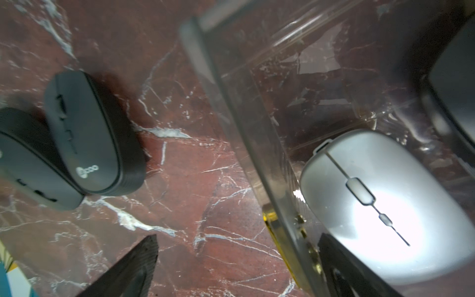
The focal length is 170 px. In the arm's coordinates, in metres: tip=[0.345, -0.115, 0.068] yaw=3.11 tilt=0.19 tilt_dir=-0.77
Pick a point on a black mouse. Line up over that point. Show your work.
Black mouse: at (98, 145)
Spot straight below the gripper: (245, 188)
Error right in the image ~ -0.105 m
Error up in the image ~ 0.041 m
Image right, in the arm's axes = (cos(yaw), sin(yaw)) = (cos(3.11), sin(3.11)) = (-1.000, 0.032)
Image up, in the arm's axes = (-sin(yaw), cos(yaw)) = (-0.032, -1.000)
Move = error right * image right + error up * image up = -0.105 * (-1.000, 0.032) + 0.041 * (-0.032, -1.000) = (0.104, -0.044) m
Goal = tip + move = (0.345, -0.115) + (0.104, -0.044) = (0.449, -0.159) m
Distance to move = sqrt(0.104**2 + (-0.044)**2) = 0.113 m
Lined up already (within 0.02 m)? 0.113 >= 0.02, so no
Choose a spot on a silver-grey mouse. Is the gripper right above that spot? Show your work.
Silver-grey mouse: at (380, 202)
Spot straight below the gripper: (245, 188)
Error right in the image ~ 0.081 m
Error up in the image ~ 0.019 m (as if seen from straight overhead; perspective puts the point's pixel below the landing spot)
Image right, in the arm's axes = (cos(yaw), sin(yaw)) = (cos(3.11), sin(3.11)) = (-1.000, 0.032)
Image up, in the arm's axes = (-sin(yaw), cos(yaw)) = (-0.032, -1.000)
Move = error right * image right + error up * image up = 0.081 * (-1.000, 0.032) + 0.019 * (-0.032, -1.000) = (-0.082, -0.016) m
Goal = tip + move = (0.345, -0.115) + (-0.082, -0.016) = (0.263, -0.131) m
Distance to move = sqrt((-0.082)**2 + (-0.016)**2) = 0.084 m
Lined up (within 0.02 m)? 0.084 >= 0.02, so no
